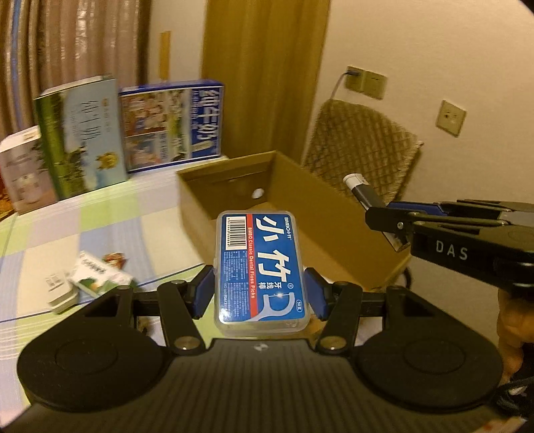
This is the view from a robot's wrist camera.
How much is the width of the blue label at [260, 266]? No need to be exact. ~5 centimeters
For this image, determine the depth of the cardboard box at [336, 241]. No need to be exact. ~42 centimeters
